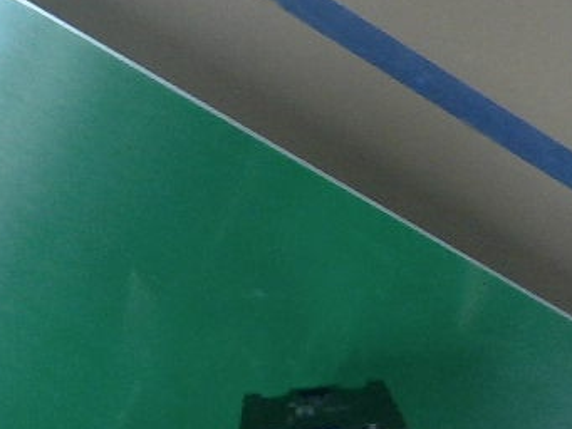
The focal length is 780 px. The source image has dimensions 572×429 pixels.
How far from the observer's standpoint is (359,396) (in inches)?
6.20

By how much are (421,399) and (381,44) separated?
11.3 cm

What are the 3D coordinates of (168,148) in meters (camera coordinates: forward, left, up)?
(0.176, 0.026, 0.015)

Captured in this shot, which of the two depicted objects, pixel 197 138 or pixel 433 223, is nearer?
pixel 197 138

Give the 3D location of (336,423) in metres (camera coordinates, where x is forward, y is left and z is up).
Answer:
(0.144, -0.009, -0.039)

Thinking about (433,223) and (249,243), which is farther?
(433,223)

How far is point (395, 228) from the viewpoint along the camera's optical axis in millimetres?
180

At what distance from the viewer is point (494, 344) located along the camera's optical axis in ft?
0.603

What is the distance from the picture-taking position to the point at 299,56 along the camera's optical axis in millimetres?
244

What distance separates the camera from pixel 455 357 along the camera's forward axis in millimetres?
184

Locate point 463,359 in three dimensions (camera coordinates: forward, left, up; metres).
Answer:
(0.184, -0.042, -0.034)

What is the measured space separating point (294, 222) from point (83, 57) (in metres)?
0.059

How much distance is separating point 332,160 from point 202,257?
3.19 inches

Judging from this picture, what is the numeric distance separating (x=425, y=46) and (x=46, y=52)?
0.121m

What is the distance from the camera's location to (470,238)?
0.252 meters

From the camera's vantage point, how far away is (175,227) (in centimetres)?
17.8

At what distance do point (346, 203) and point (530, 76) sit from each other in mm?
102

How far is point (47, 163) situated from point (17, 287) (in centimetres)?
2.9

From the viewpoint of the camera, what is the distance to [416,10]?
244mm

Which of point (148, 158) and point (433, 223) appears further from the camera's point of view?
point (433, 223)

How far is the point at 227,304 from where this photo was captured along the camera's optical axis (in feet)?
0.592
